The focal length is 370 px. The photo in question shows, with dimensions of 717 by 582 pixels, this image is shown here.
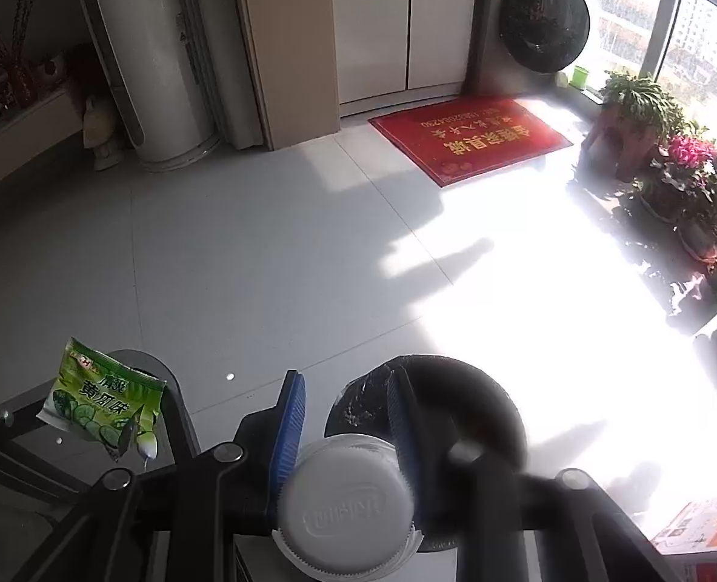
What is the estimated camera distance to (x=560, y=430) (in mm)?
717

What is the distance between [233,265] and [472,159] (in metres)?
0.904

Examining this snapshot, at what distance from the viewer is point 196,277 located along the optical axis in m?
0.963

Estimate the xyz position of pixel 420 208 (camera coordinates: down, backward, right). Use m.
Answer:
(-0.252, -1.102, 0.189)

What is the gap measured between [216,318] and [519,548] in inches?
36.45

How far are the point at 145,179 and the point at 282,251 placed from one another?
0.745m

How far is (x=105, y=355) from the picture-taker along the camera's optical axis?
0.326m

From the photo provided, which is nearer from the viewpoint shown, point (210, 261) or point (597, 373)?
point (597, 373)

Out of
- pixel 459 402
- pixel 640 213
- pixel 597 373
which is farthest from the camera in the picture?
pixel 640 213

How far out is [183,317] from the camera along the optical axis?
0.891 metres

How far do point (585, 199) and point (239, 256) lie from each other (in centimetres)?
120.8

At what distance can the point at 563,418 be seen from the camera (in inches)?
28.83

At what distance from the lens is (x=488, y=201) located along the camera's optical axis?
112.5cm

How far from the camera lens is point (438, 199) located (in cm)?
112.8

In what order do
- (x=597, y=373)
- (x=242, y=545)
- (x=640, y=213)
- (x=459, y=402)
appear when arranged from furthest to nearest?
(x=640, y=213) → (x=597, y=373) → (x=242, y=545) → (x=459, y=402)

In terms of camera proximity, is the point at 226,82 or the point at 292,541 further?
the point at 226,82

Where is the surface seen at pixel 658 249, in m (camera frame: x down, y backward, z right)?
(-0.155, -1.031, 1.105)

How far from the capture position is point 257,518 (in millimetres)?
62

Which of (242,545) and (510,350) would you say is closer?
(242,545)

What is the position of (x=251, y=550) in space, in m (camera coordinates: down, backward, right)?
(0.516, -0.585, -0.208)

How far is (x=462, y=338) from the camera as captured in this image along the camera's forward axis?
2.810 feet

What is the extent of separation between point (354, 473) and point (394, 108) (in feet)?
5.294

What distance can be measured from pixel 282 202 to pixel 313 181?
135mm
